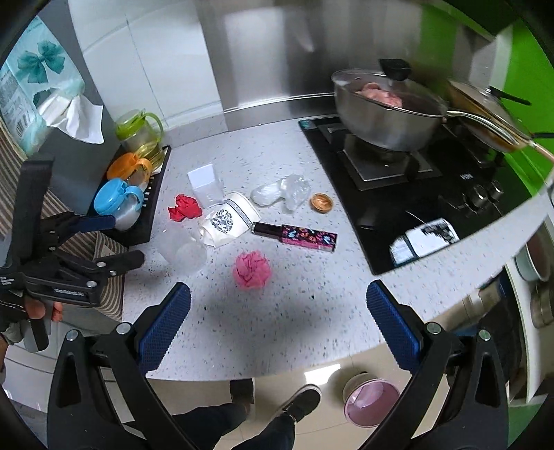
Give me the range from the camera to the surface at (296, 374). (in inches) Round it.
32 in
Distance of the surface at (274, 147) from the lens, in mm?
454 mm
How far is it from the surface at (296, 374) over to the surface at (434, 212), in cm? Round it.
89 cm
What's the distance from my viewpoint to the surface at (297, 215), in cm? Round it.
35 cm
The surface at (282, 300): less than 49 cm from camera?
yes
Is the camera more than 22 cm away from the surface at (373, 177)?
yes
